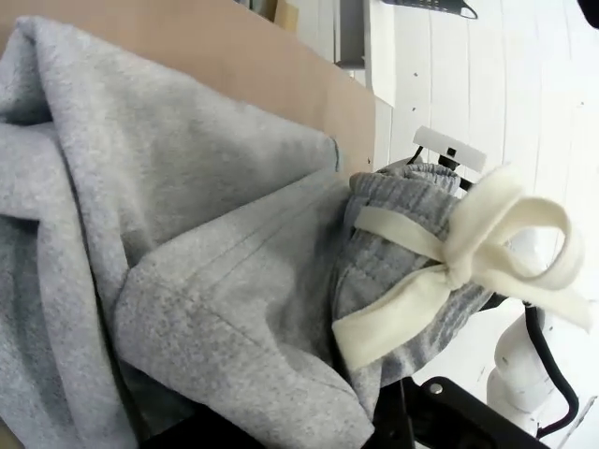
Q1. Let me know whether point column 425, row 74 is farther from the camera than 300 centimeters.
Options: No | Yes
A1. No

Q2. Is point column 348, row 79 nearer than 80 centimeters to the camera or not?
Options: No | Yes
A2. Yes

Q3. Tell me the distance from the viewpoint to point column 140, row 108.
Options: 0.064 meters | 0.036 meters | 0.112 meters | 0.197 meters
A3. 0.112 meters

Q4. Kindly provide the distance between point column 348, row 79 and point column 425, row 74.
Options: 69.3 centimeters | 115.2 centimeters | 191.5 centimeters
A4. 115.2 centimeters

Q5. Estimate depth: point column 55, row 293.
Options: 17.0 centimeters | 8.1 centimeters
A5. 8.1 centimeters

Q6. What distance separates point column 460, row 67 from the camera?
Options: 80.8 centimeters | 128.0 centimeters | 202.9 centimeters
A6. 128.0 centimeters

